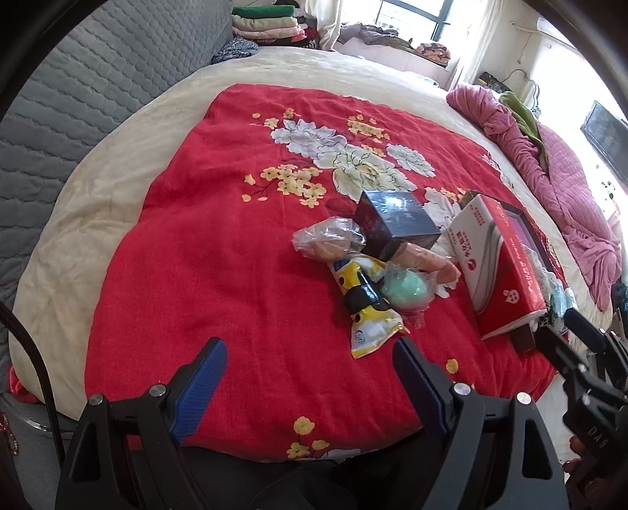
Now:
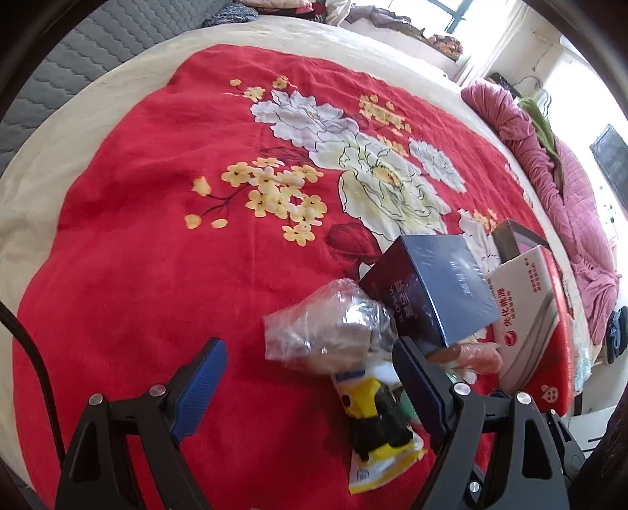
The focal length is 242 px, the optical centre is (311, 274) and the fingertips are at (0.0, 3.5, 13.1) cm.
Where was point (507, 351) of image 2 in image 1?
[471, 274]
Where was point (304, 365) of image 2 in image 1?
[314, 248]
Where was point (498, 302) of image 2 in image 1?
[458, 241]
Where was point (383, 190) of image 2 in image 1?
[363, 177]
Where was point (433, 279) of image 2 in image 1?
[385, 211]
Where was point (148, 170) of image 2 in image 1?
[213, 171]
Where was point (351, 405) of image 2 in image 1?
[344, 282]
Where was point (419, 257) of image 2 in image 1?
[377, 201]
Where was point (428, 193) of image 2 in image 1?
[398, 178]
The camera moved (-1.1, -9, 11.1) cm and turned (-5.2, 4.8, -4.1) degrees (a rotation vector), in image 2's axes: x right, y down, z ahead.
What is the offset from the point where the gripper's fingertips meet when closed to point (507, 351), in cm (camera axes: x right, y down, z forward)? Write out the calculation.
Same point in image 1: (471, 274)
Lens distortion: too large to triangulate
Estimated depth ≈ 17.9 cm
Right of the camera ≈ 20.3 cm
Down from the camera ≈ 8.0 cm
Offset = (right, down, depth) - fingertips = (20.3, 8.0, 17.9) - (0.0, 3.5, 13.1) = (20.3, 4.5, 4.8) cm
Is that point where the fingertips would close? no
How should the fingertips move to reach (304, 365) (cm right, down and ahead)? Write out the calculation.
Same point in image 1: (314, 248)
Lens distortion: small
Without the rotation = (314, 248) rotated by (5.2, -4.8, 4.1) degrees = (296, 225)
Shift in y = 225 - 365 = -140 px
Pixels from centre = 225 - 274 = -49 px
Depth = (focal length · move down - pixels from centre · move ahead) / shift = (242 · (-9) - (-49) · 11.1) / (-140) = (-2178 - (-543.9)) / (-140) = -1634.1 / (-140) = 11.7 cm
Right of the camera ≈ -0.4 cm
Down from the camera ≈ 4.6 cm
Offset = (right, down, depth) - fingertips = (-0.4, 4.6, 11.7) - (0.0, 3.5, 13.1) = (-0.4, 1.1, -1.4) cm
Is that point where the fingertips would close? yes
